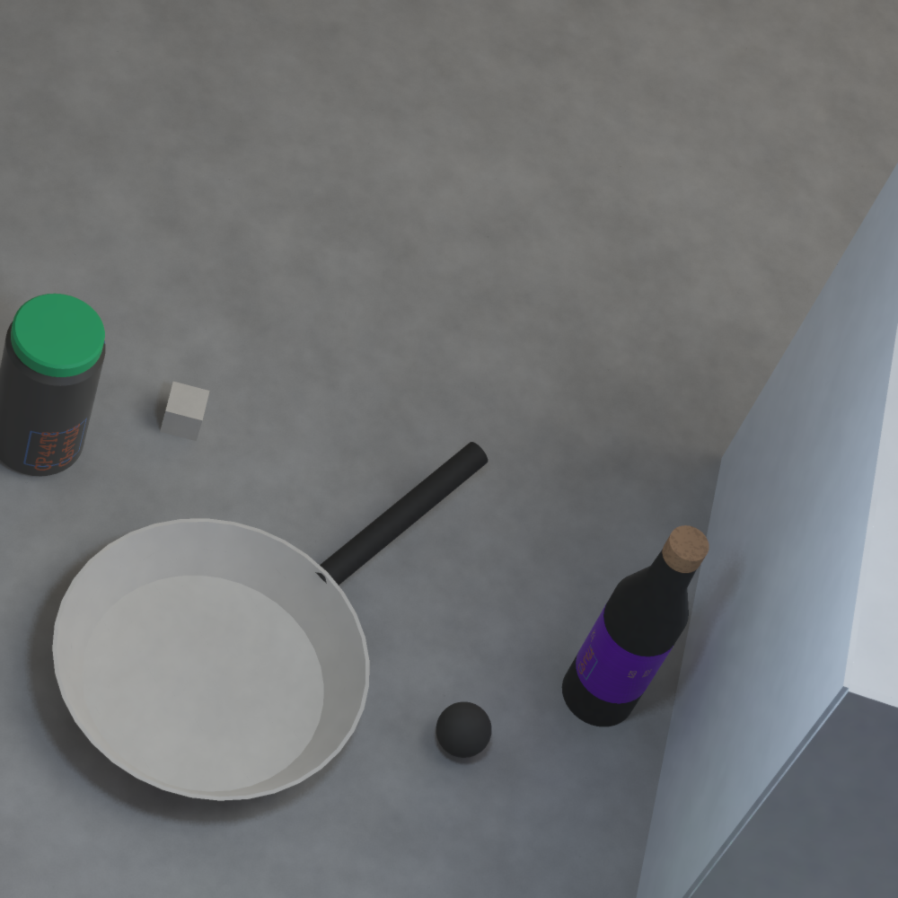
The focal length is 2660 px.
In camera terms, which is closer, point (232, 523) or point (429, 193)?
point (232, 523)

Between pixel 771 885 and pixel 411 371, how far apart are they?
0.61 m

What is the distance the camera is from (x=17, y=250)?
220.6 cm

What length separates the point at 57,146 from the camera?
2.28 metres

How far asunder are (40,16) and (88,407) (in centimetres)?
47.9

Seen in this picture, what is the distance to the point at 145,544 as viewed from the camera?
2.04m

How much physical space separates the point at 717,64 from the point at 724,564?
62.5cm

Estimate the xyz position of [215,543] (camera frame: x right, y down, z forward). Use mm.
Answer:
(-181, 74, 2061)

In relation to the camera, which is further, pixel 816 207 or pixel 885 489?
pixel 816 207

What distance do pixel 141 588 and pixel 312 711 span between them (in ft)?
0.54

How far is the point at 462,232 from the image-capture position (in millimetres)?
2333

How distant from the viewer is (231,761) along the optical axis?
1989mm

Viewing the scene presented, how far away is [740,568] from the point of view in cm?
202.9

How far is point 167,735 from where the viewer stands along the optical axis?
6.522ft

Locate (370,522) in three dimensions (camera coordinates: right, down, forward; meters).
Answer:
(-0.063, 0.059, 2.142)

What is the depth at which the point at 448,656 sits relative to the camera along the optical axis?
2.09 metres
